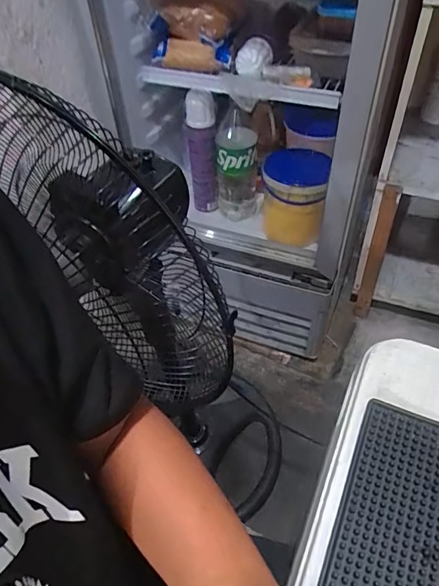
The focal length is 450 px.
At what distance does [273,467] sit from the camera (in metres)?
1.054

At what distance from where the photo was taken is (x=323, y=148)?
3.363 ft

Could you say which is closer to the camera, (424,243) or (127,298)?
(127,298)

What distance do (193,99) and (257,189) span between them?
0.294 meters

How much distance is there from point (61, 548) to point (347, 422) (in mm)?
225

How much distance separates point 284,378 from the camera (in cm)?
122.5

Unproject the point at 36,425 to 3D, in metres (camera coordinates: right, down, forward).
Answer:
(-0.103, 0.074, 0.252)

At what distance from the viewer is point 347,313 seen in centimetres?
136.1

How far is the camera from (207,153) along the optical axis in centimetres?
103.8

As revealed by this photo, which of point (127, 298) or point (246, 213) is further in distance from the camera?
point (246, 213)

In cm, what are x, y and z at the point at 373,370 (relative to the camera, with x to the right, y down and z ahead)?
(13.2, 6.7, 38.9)

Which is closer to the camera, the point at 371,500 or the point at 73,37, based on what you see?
the point at 371,500

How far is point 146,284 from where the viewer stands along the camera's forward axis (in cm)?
51.2

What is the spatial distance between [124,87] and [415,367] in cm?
89.6

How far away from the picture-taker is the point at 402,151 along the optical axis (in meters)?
1.173

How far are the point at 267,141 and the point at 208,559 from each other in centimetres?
105.0

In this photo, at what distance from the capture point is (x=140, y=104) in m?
1.025

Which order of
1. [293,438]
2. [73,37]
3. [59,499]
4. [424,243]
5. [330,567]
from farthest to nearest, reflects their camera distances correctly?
[424,243] → [293,438] → [73,37] → [330,567] → [59,499]

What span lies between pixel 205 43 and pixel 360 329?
2.842 feet

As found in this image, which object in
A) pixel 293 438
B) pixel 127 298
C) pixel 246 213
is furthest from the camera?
pixel 246 213

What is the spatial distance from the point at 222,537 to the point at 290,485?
805 millimetres

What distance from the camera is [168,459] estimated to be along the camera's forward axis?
1.081 ft

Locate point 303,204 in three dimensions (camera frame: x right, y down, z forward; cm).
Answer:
(18.0, -18.9, 96.0)
